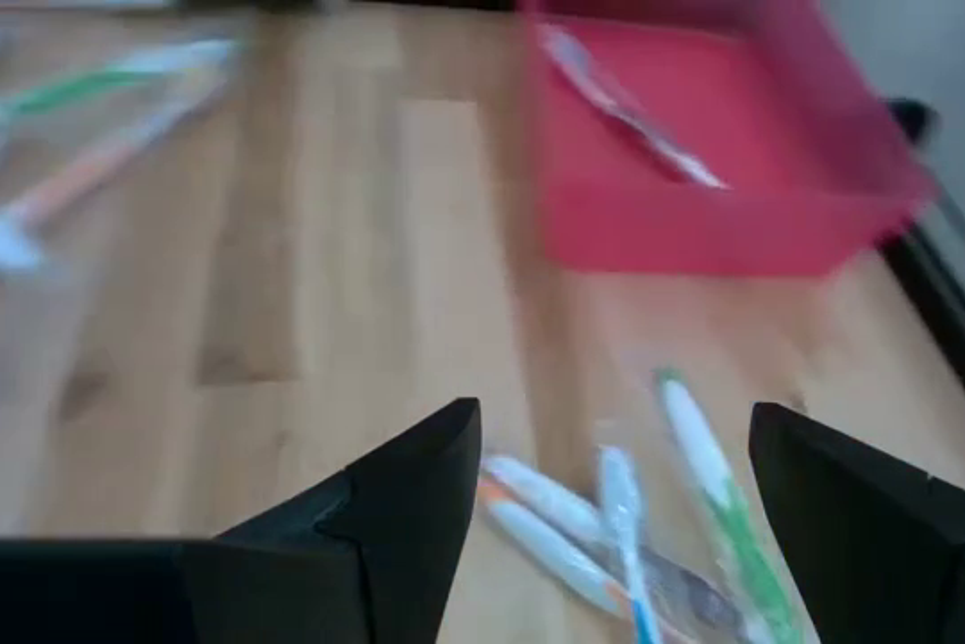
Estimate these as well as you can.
L/R of the red tray @ (x=735, y=70) w.r.t. gripper - Right.
measured fingertip distance to the toothbrush @ (x=747, y=569) - 0.144 m.
Vertical TCP aim correction toward the red tray @ (x=735, y=70) (wrist cam) - Up.
the red tray @ (x=735, y=70) forward separation from the jaw tips along the gripper's axis - 0.367 m.
